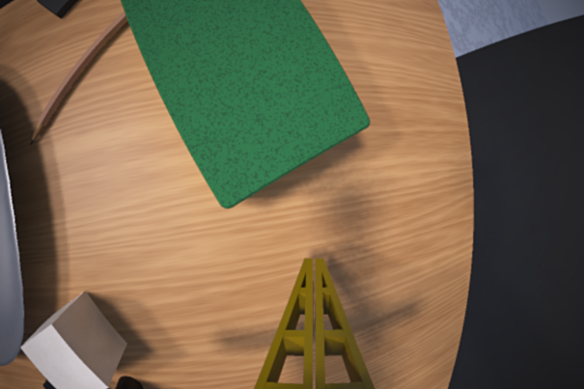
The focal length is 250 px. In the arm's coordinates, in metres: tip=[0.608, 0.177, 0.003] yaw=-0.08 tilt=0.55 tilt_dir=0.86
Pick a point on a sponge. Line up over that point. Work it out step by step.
Sponge: pixel (242, 74)
Going straight down, the gripper lands at: (301, 258)
Error right in the picture ≈ -0.035 m
Error up in the picture ≈ 0.080 m
Picture right, in the arm's axes = (cos(yaw), sin(yaw)) = (cos(-0.08), sin(-0.08)) = (0.997, -0.080)
Picture up, in the arm's axes = (-sin(yaw), cos(yaw)) = (0.080, 0.997)
Move = error right × picture right + error up × picture up = -0.035 × (0.997, -0.080) + 0.080 × (0.080, 0.997) = (-0.028, 0.083) m
Goal = tip + move = (0.608, 0.177) + (-0.028, 0.083) = (0.580, 0.260) m
Distance to move = √((-0.028)² + 0.083²) = 0.088 m
Lined up before the move (within 0.02 m)? 0.088 ≥ 0.02, so no
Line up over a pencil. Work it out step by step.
Pencil: pixel (77, 72)
Going straight down, the gripper lands at: (301, 258)
Error right in the picture ≈ -0.125 m
Error up in the picture ≈ 0.103 m
Picture right, in the arm's axes = (cos(yaw), sin(yaw)) = (cos(-0.08), sin(-0.08)) = (0.997, -0.080)
Picture up, in the arm's axes = (-sin(yaw), cos(yaw)) = (0.080, 0.997)
Move = error right × picture right + error up × picture up = -0.125 × (0.997, -0.080) + 0.103 × (0.080, 0.997) = (-0.116, 0.113) m
Goal = tip + move = (0.608, 0.177) + (-0.116, 0.113) = (0.492, 0.290) m
Distance to move = √((-0.116)² + 0.113²) = 0.162 m
Lined up before the move (within 0.02 m)? 0.162 ≥ 0.02, so no
